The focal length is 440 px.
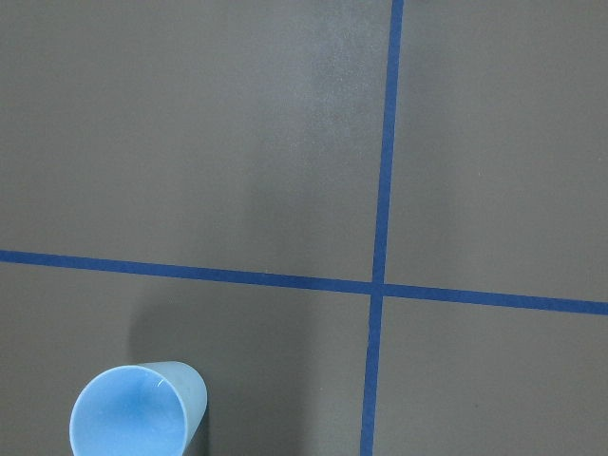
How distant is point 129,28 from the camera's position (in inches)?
15.74

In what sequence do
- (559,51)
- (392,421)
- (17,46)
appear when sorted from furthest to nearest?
(17,46) > (559,51) > (392,421)

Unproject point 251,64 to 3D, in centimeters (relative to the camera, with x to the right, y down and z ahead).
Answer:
(-4.7, -14.4, 38.8)

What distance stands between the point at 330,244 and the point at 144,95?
0.212 m

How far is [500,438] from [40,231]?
41.7cm

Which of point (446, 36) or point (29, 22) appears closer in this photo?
point (446, 36)

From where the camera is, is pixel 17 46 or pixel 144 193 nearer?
pixel 144 193

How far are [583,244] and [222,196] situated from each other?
29.9 cm

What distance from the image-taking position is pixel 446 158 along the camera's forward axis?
0.367m

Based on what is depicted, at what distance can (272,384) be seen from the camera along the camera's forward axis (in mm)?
354

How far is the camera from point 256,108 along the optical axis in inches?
15.08

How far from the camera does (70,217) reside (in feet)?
1.252

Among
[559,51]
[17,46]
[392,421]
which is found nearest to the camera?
[392,421]

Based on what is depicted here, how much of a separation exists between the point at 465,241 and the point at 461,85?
0.134 metres

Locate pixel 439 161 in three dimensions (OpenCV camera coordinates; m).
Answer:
(0.113, -0.054, 0.368)

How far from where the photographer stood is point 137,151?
0.385 metres

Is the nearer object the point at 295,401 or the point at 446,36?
the point at 295,401

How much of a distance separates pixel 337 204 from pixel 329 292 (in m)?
0.073

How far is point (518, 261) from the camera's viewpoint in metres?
0.354

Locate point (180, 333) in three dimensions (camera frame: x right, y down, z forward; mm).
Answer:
(-102, 89, 364)

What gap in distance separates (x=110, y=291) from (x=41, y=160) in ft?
0.443

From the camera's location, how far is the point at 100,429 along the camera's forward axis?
0.304m

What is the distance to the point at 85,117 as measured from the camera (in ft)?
1.286
